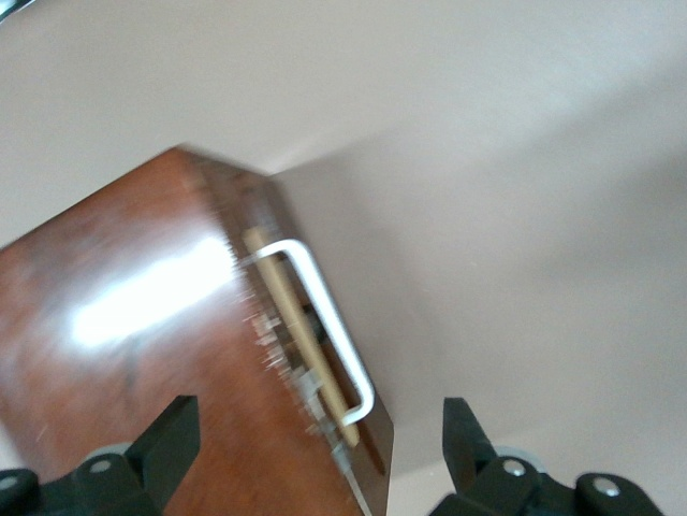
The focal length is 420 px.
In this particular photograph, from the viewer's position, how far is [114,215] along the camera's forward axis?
0.310 meters

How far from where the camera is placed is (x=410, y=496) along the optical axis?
1.695 ft

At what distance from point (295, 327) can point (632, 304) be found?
1.224 ft

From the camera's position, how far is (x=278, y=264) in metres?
0.361

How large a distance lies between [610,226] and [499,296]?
0.139m

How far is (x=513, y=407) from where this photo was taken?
1.593 feet

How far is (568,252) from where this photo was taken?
460mm

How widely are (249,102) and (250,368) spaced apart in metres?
0.338

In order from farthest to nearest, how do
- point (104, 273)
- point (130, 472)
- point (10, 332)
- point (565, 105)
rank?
1. point (565, 105)
2. point (10, 332)
3. point (104, 273)
4. point (130, 472)

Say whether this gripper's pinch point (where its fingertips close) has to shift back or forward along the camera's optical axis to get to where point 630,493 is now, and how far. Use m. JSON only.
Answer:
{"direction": "back", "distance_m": 0.071}

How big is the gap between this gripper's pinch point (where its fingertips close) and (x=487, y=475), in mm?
77

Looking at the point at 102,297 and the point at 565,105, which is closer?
the point at 102,297

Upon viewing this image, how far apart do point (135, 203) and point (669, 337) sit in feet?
1.783

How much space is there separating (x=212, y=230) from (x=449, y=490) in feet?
1.416

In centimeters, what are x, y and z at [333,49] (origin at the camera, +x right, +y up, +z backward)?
(-1.6, 24.6, -48.0)

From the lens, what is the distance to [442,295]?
1.597ft

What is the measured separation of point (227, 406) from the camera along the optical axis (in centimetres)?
31.1

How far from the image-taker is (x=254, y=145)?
505mm

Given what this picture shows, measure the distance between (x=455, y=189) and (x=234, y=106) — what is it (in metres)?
0.283

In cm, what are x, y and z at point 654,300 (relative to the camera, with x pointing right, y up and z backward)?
(33.6, -4.1, -45.0)

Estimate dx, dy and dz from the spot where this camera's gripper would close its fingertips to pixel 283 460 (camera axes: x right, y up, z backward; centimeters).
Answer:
(-3.7, -8.5, -14.4)

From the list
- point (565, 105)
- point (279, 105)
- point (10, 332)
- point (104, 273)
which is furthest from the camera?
point (279, 105)

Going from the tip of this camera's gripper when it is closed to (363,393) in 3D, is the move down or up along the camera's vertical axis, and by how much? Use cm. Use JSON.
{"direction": "down", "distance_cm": 5.0}

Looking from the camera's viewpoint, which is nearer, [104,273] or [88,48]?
[104,273]

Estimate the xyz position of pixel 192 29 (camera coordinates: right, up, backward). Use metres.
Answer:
(-0.188, 0.285, -0.504)

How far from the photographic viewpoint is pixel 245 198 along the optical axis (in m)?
0.368
